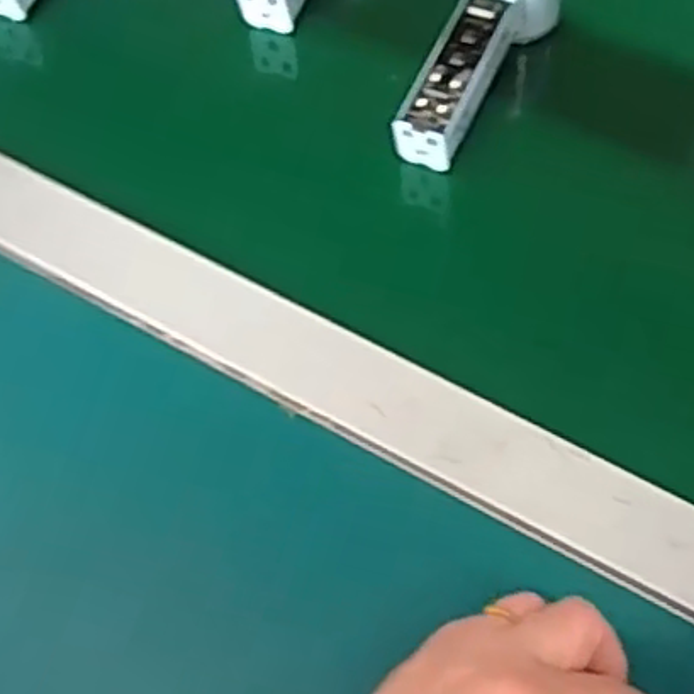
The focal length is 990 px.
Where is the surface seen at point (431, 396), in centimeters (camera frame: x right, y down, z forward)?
(3.8, 2.0, 42.8)

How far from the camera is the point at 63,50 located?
2.146ft

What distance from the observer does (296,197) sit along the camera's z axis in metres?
0.633

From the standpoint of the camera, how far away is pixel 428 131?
476 mm

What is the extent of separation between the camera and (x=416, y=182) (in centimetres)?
51.9

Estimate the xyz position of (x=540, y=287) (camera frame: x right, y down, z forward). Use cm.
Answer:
(12.0, -3.7, 60.1)

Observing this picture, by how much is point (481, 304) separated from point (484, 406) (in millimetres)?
184

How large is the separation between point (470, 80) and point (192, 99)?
0.750 feet

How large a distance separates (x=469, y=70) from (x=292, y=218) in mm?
186

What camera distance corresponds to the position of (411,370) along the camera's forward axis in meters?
0.433

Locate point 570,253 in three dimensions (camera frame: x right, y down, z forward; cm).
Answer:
(14.0, -5.9, 60.3)

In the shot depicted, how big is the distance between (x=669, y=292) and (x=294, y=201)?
0.790 ft

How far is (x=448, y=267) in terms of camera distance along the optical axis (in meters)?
0.603

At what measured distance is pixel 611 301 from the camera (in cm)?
59.1

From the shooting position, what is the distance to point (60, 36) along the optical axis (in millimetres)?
649

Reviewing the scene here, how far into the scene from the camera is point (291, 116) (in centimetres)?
62.8

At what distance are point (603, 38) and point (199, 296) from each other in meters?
0.414
